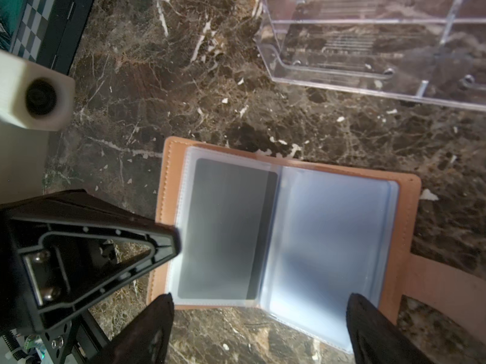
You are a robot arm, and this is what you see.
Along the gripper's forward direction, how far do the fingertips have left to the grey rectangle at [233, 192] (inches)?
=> 2.0 in from the fingertips.
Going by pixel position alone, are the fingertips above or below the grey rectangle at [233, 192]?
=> The fingertips appear below the grey rectangle at [233, 192] in the picture.
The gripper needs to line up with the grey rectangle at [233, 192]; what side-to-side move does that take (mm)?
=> Around 17 mm left.
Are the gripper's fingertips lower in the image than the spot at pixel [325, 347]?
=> No.
